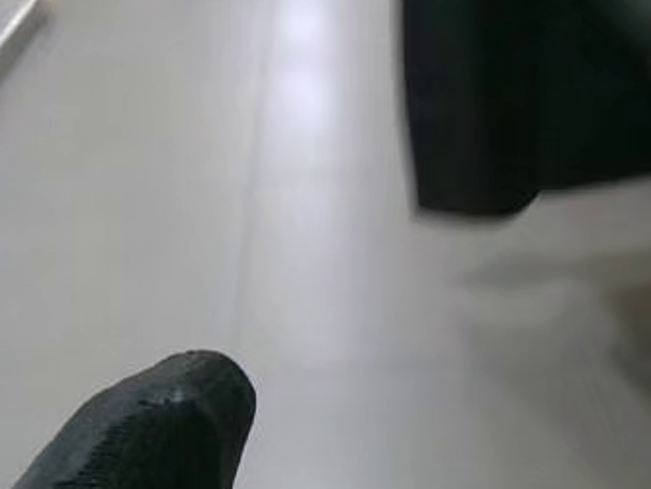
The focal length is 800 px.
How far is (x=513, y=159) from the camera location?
86.1cm

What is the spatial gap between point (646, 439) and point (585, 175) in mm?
309

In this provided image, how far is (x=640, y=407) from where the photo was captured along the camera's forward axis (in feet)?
2.89

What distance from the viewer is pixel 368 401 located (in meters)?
0.96

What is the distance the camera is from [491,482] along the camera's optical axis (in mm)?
853

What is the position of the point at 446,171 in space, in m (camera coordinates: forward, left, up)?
(0.889, -0.138, 0.081)

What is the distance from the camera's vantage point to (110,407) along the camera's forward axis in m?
0.08

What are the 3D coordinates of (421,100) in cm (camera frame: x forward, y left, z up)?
(87.6, -10.7, 15.7)

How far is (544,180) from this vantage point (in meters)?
0.86

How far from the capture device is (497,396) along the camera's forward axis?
93.2 cm

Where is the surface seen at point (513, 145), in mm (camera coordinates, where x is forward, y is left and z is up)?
(854, -206, 107)

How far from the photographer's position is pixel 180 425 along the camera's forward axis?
0.08m

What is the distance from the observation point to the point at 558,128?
2.732 ft
